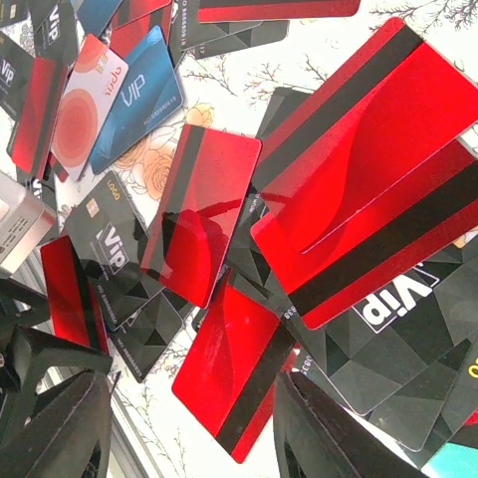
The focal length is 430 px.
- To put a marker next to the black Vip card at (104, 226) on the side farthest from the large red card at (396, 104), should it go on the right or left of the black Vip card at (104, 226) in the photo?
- left
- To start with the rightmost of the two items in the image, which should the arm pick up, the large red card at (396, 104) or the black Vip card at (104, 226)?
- the large red card
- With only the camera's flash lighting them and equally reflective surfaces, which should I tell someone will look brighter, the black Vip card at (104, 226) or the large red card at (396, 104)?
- the large red card
